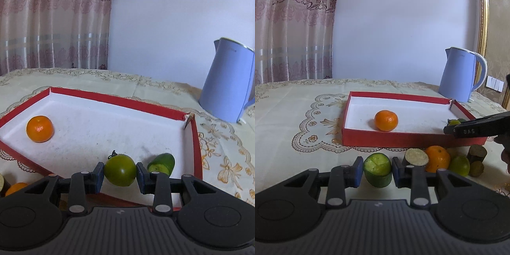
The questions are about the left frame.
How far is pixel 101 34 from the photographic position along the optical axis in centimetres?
110.1

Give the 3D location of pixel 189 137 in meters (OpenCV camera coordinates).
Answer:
(0.106, 0.017, 0.235)

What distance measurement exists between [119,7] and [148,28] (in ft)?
1.120

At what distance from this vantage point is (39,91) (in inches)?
14.55

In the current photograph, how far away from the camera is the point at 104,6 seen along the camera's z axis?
941 mm

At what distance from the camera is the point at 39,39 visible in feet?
2.425

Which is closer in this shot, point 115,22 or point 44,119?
point 44,119

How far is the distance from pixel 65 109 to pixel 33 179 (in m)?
0.172

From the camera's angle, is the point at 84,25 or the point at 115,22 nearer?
the point at 84,25

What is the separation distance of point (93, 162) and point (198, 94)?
1.503 ft

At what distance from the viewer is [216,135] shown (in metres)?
0.287

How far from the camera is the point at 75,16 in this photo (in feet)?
2.695

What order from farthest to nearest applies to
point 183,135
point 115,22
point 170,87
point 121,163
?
point 115,22, point 170,87, point 183,135, point 121,163

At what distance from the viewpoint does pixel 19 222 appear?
3.7 centimetres

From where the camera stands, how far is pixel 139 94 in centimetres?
40.3

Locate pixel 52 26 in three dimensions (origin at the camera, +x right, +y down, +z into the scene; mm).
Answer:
(-485, -673, 705)

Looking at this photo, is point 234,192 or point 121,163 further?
point 234,192

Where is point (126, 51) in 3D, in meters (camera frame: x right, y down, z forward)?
(0.002, -0.630, 1.107)

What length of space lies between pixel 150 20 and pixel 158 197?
45.95 inches

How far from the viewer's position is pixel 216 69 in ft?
1.105

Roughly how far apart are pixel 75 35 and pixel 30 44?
376mm

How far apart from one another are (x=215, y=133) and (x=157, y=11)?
99.5 cm

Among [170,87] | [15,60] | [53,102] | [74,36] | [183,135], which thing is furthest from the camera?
[74,36]
